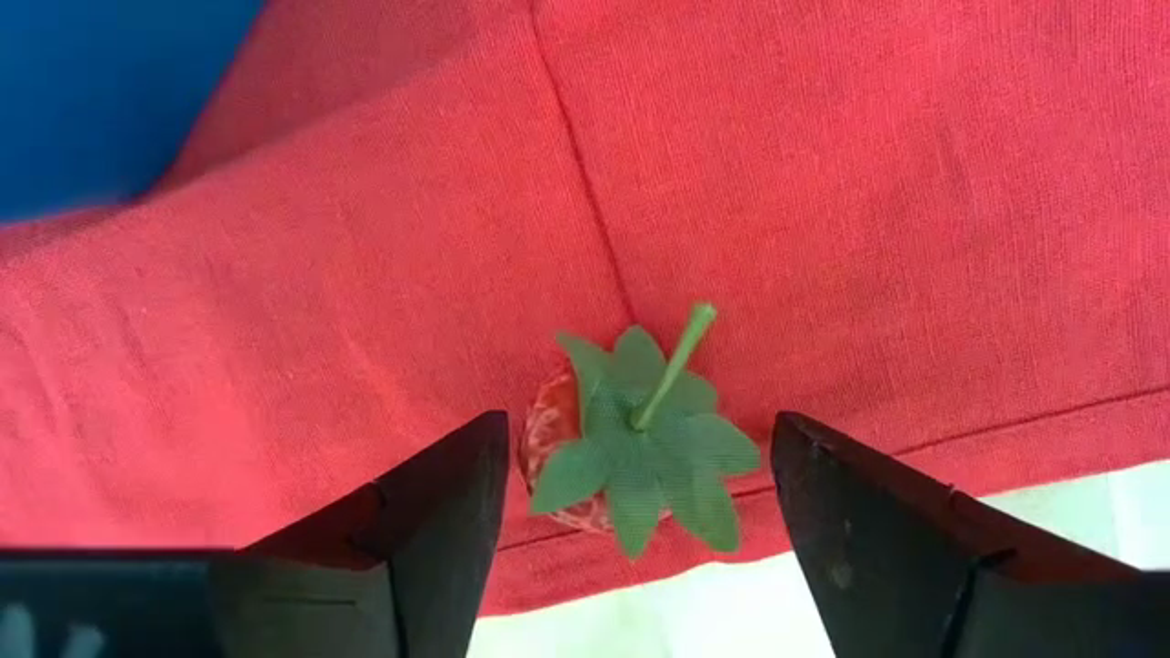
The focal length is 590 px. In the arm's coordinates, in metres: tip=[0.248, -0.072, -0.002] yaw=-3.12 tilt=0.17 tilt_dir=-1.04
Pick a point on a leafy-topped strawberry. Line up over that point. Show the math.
Leafy-topped strawberry: at (629, 439)
Where the gripper would land: (644, 437)
Error right in the picture ≈ -0.003 m
Error up in the picture ≈ 0.006 m
Picture right, in the arm's axes = (cos(yaw), sin(yaw)) = (cos(-3.12), sin(-3.12)) = (-1.000, -0.022)
Picture up, in the arm's axes = (-sin(yaw), cos(yaw)) = (0.022, -1.000)
Move = error right × picture right + error up × picture up = -0.003 × (-1.000, -0.022) + 0.006 × (0.022, -1.000) = (0.003, -0.006) m
New position = tip + move = (0.248, -0.072) + (0.003, -0.006) = (0.251, -0.078) m
Distance to move = √(0.003² + (-0.006)²) = 0.007 m
Lined up already (within 0.02 m)? 0.007 < 0.02, so yes
